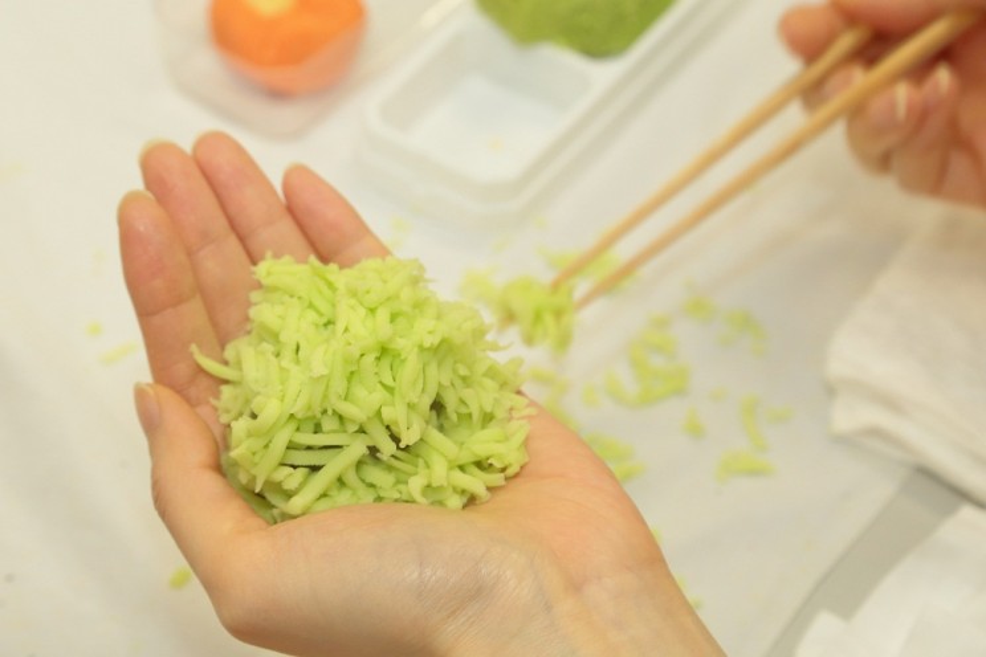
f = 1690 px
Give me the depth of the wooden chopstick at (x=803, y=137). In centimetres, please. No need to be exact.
Approx. 51 cm
